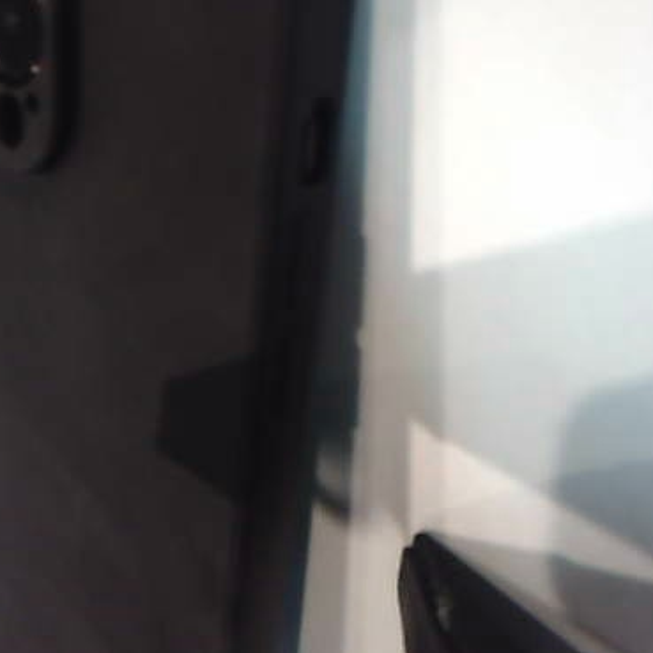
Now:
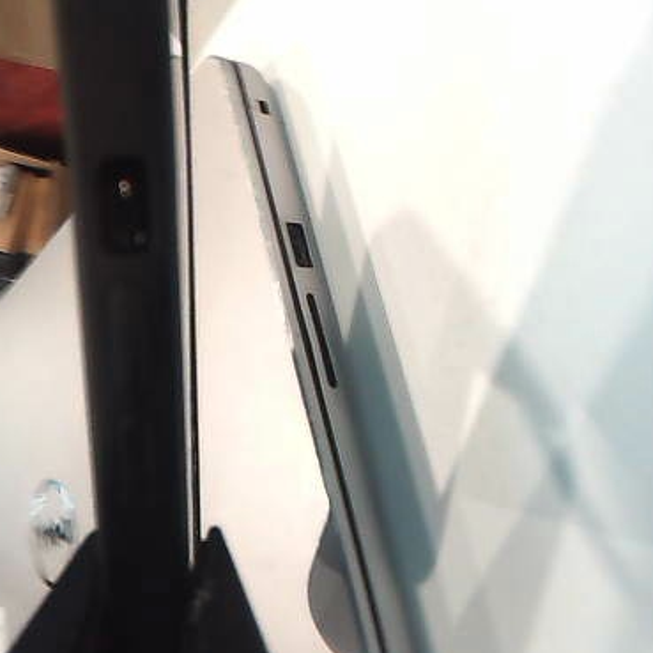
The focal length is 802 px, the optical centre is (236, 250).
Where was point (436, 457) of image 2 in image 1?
hidden
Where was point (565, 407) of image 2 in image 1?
hidden
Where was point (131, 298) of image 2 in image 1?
moved
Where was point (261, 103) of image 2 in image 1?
out of view
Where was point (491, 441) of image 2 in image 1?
hidden
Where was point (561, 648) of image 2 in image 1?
hidden
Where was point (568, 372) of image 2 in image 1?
hidden
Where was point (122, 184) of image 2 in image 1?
moved
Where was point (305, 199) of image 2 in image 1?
out of view
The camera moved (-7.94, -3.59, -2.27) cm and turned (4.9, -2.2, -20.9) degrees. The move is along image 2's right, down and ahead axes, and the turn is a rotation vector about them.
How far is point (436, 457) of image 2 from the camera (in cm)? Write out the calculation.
In image 1: hidden, so can't triangulate
Estimated depth ≈ 18.5 cm
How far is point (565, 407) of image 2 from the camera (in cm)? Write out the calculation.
In image 1: hidden, so can't triangulate
Estimated depth ≈ 16.0 cm
